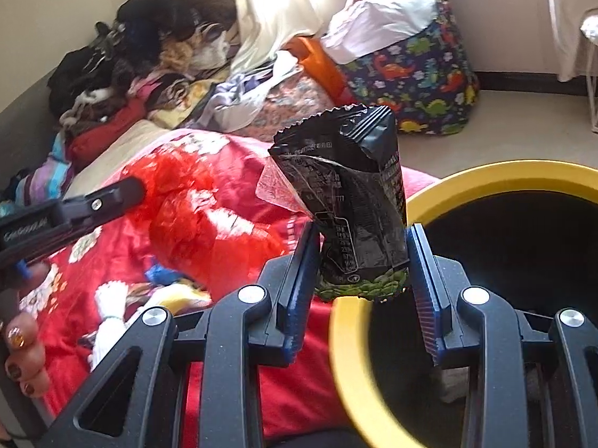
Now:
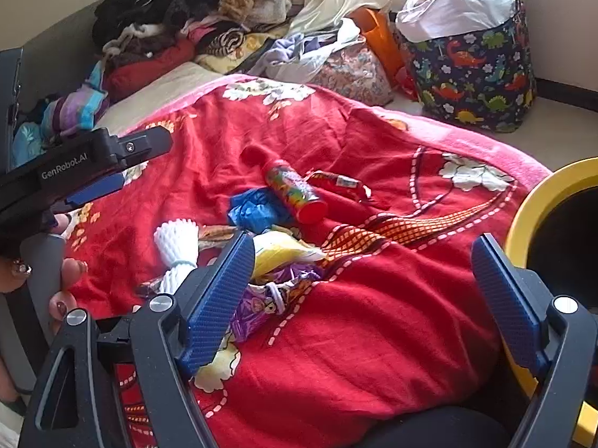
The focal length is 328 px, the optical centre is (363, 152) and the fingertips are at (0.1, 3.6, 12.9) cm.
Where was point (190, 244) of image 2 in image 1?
[117, 300]
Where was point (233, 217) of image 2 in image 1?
[150, 275]
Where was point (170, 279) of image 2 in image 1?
[101, 330]
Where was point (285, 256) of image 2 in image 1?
[178, 305]
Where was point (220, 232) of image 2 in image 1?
[141, 288]
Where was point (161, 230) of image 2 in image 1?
[98, 292]
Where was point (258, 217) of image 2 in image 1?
[167, 272]
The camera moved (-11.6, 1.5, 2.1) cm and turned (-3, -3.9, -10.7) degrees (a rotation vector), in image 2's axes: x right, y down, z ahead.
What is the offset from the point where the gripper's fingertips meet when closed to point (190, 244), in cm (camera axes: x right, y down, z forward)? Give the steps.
In image 1: (117, 300)
Lens distortion: too large to triangulate
Depth ≈ 25.3 cm
Right of the camera ≈ -15.4 cm
Down from the camera ≈ 8.2 cm
Offset = (right, down, depth) − fingertips = (-15.4, 8.2, 25.3) − (0.1, 3.6, 12.9) = (-15.5, 4.6, 12.4) cm
Between the fingers? no
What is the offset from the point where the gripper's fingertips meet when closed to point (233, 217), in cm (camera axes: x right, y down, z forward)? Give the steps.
In image 1: (150, 275)
Lens distortion: too large to triangulate
Depth ≈ 29.8 cm
Right of the camera ≈ -12.7 cm
Down from the camera ≈ 6.4 cm
Offset = (right, down, depth) − fingertips = (-12.7, 6.4, 29.8) − (0.1, 3.6, 12.9) = (-12.8, 2.8, 16.9) cm
Between the fingers? no
